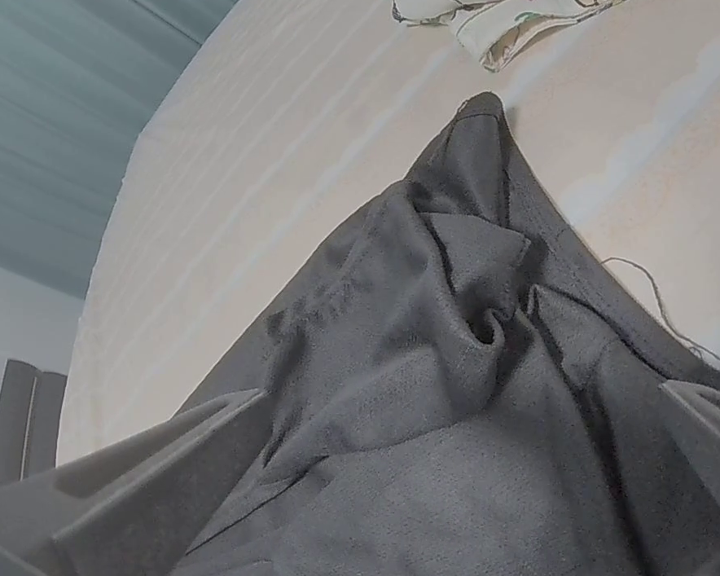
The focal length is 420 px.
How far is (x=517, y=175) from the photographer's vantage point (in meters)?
0.17

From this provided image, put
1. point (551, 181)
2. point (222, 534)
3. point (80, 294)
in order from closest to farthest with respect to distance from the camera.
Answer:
point (551, 181) < point (222, 534) < point (80, 294)

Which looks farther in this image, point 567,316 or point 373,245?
point 373,245

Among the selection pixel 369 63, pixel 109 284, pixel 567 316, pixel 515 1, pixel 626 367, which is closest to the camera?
pixel 626 367

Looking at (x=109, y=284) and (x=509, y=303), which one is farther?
(x=109, y=284)

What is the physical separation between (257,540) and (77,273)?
2.53 metres

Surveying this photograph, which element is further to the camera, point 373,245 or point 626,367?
point 373,245

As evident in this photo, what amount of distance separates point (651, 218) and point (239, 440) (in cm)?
14.2

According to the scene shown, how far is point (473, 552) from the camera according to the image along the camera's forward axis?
0.13 m

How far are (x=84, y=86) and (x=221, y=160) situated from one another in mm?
1498

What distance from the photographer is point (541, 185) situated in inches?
6.41

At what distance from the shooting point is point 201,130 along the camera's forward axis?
0.63 metres

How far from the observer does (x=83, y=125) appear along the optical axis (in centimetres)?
159.4

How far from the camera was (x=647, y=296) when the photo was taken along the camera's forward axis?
0.395 ft

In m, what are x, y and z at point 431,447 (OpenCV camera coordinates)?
(0.025, 0.060, 0.157)

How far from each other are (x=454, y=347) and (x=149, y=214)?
69.4cm

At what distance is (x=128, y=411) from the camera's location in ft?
1.54

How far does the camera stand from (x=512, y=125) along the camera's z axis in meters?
0.18

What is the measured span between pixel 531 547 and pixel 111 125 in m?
2.00

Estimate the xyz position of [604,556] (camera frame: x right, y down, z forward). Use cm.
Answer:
(6.2, 7.8, 9.9)

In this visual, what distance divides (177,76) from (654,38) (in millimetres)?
1765

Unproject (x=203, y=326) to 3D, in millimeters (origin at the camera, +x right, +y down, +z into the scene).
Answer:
(-134, 35, 368)

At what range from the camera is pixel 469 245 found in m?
0.15
